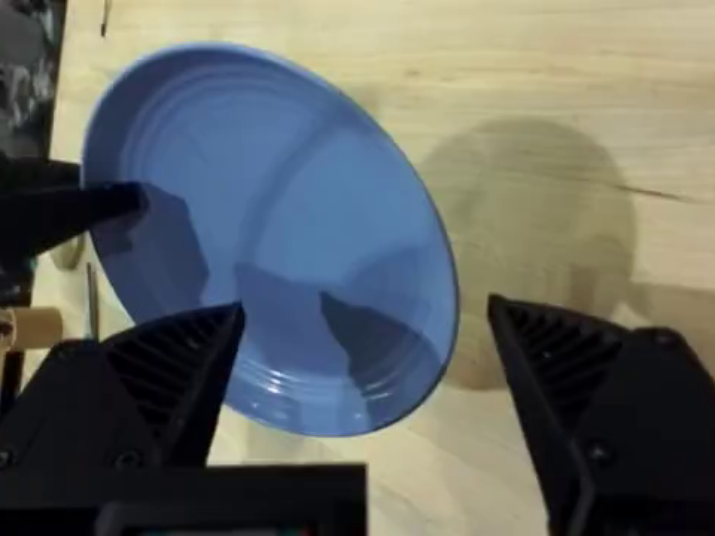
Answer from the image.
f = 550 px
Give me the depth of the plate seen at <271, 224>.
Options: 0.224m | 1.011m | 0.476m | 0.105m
0.224m
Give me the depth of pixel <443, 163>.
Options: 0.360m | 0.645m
0.360m
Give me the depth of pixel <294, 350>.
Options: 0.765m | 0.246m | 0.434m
0.246m
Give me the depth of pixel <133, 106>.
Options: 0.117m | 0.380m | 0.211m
0.211m
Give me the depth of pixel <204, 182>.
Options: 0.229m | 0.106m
0.229m
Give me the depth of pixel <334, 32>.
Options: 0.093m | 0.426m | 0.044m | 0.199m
0.426m
